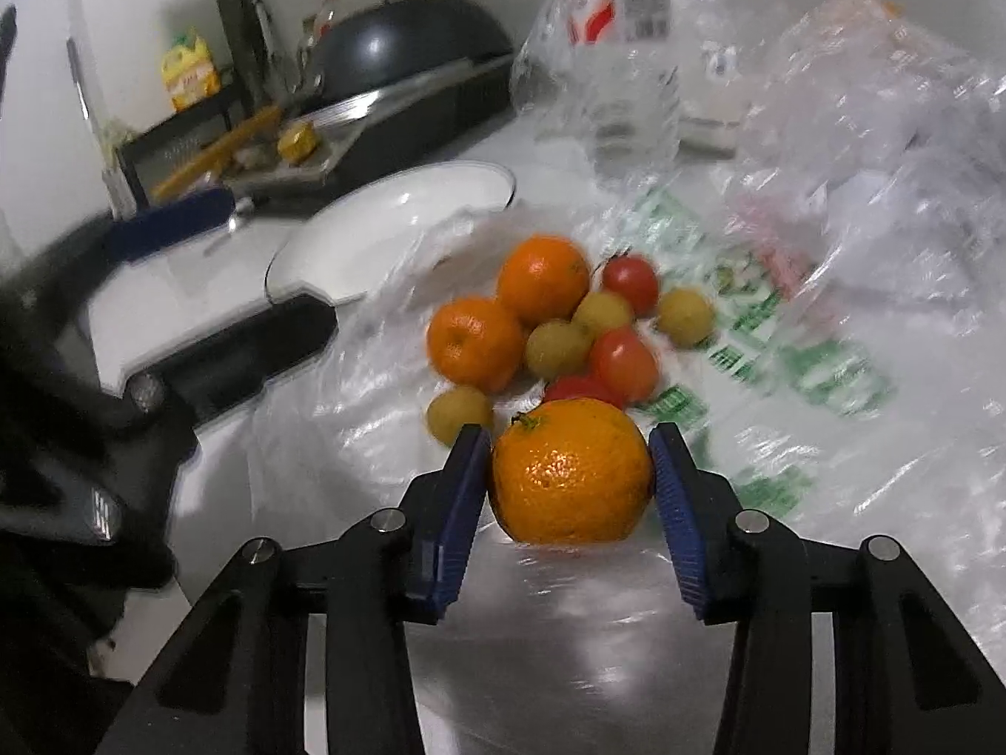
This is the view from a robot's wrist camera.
Looking at the orange, how wide is it?
3.8 cm
